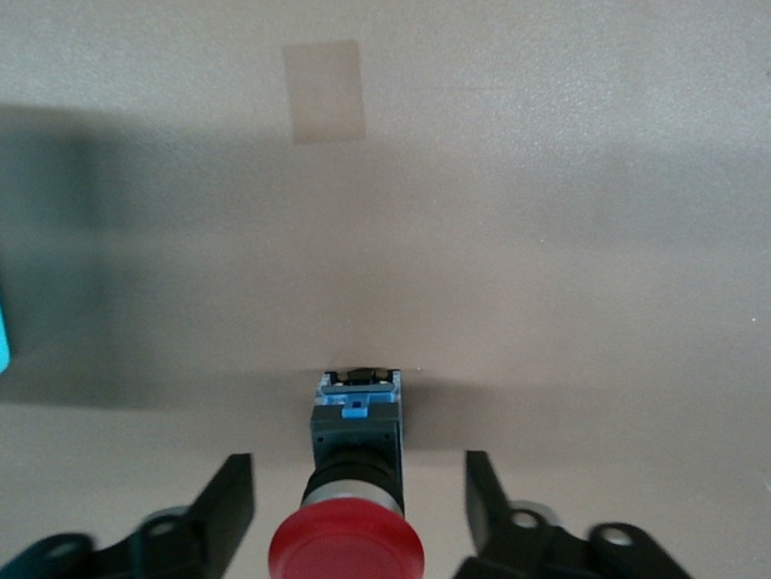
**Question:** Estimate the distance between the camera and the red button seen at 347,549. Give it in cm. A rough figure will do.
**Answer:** 11 cm.

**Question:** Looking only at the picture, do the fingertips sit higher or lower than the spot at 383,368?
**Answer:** Lower.

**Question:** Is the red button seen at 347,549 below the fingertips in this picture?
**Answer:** Yes.

